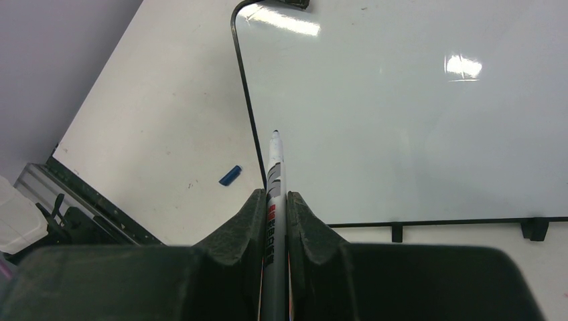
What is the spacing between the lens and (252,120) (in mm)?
380

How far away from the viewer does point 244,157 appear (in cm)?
49.3

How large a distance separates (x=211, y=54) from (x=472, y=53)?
1.449 ft

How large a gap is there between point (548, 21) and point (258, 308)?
359mm

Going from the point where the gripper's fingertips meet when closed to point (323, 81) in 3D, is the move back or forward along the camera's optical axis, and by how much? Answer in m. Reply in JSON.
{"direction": "forward", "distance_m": 0.191}

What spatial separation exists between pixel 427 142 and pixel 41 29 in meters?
0.732

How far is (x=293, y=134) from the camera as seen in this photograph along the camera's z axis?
371 millimetres

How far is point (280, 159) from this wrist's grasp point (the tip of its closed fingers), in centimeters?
2.1

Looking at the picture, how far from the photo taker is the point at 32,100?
2.003 ft

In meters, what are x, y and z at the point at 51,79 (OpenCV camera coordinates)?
(-0.500, -0.174, 0.622)

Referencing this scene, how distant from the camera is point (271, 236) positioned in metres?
0.108

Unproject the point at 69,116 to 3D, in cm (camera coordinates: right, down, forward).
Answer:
(-50.4, -10.5, 68.1)

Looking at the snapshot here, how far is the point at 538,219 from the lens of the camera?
325mm

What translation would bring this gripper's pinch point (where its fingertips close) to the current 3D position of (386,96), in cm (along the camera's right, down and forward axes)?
(12.1, -9.0, 17.8)

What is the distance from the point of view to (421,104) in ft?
1.050

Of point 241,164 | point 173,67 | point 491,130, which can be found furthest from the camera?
point 173,67

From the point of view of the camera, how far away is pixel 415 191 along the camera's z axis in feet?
1.162

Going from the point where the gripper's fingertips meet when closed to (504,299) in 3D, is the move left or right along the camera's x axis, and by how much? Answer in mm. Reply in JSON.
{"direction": "right", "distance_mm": 26}

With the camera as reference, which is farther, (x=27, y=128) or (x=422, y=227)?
(x=27, y=128)

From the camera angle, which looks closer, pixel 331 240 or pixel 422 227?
pixel 331 240

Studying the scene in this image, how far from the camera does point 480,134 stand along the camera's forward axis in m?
0.314

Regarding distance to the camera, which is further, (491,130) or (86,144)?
(86,144)

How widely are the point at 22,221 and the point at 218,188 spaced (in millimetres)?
269

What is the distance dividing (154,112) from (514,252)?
621 mm

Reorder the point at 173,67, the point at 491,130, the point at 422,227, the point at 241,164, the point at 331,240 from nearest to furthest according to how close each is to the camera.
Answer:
the point at 331,240 < the point at 491,130 < the point at 422,227 < the point at 241,164 < the point at 173,67

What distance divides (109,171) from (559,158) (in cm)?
69.9

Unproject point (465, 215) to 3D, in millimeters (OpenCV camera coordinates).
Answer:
(221, 66, 347)
